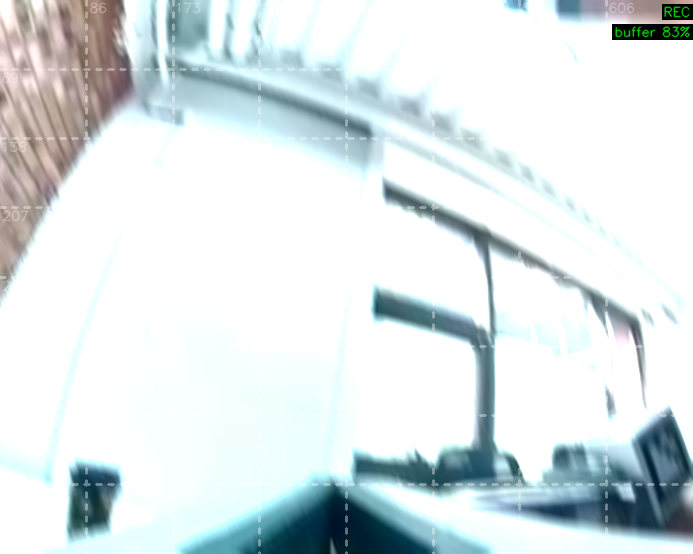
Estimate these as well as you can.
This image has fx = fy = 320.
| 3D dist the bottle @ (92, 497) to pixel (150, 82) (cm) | 185.8 |
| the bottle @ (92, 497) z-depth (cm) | 33.9 |
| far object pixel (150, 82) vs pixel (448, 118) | pixel (448, 118) |
